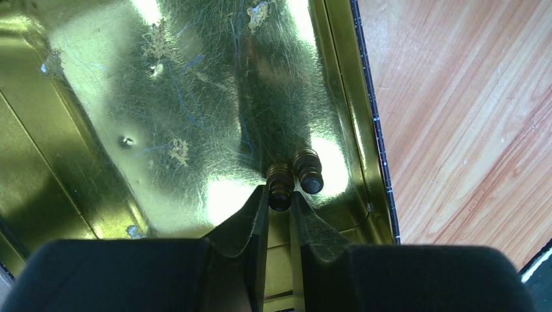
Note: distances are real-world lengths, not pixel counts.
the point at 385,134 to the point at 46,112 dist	18.2 cm
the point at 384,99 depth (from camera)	14.9 cm
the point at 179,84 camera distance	14.2 cm
